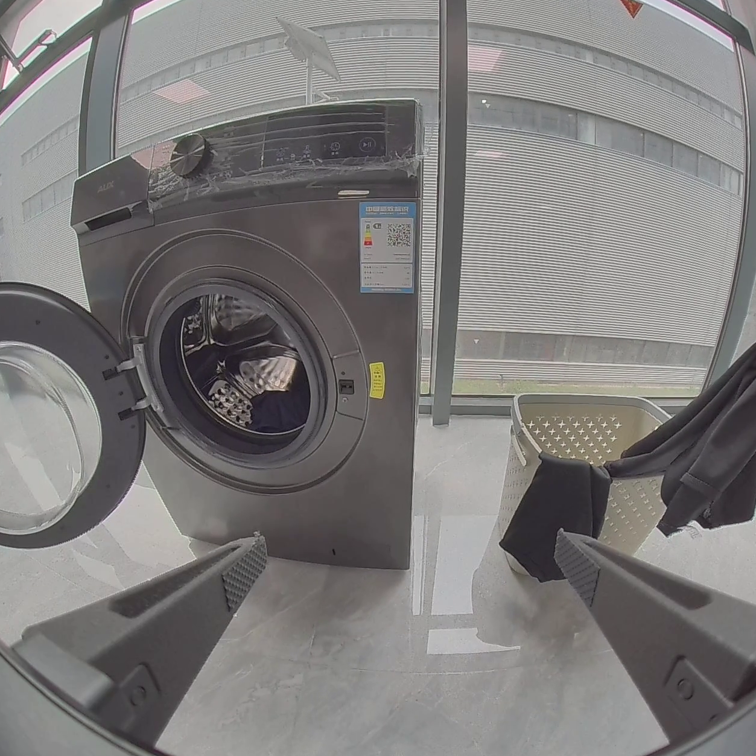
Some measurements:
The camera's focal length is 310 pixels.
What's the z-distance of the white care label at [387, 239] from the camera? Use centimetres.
35.2 cm

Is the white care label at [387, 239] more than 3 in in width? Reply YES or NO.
NO

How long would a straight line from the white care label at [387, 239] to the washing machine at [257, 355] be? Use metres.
0.366 m

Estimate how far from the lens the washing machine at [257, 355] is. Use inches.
22.6 in

